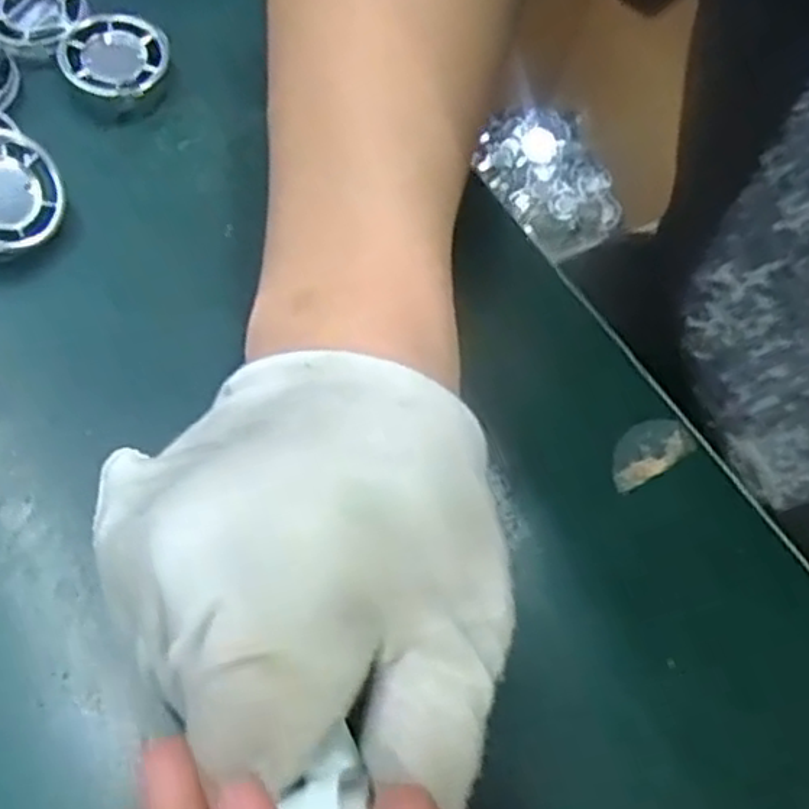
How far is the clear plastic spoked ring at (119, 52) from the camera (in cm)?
32.7
